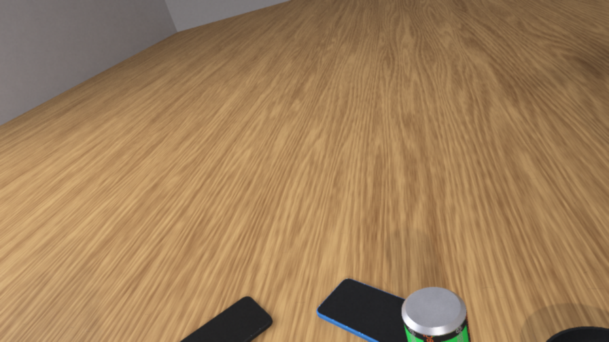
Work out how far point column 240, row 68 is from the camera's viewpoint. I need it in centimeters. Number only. 211.3
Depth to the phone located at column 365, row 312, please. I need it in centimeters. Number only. 54.7
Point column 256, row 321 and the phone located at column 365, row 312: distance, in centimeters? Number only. 14.8
